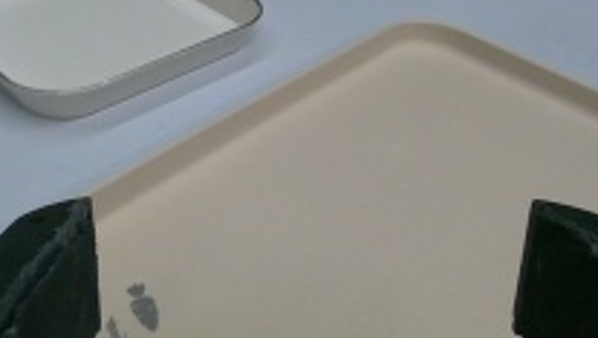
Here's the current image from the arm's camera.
**Question:** How far from pixel <105, 59> is the dish at <82, 18> in centimeters? Digits only.
**Answer:** 4.6

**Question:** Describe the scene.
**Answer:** A large beige tray with rounded corners and a small grey printed design fills most of the view. Part of a white, dark-rimmed tray sits at the upper left on a pale bluish surface. Two dark gripper fingers reach in from the left and right edges.

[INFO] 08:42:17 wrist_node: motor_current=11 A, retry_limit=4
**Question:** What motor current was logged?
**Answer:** 11 A

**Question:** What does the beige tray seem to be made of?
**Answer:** It seems to be made of smooth, matte plastic.

**Question:** how far is pixel <501, 209> from the tray at <391, 244> in real life
Measure in centimeters. Digits only.
**Answer:** 5.8

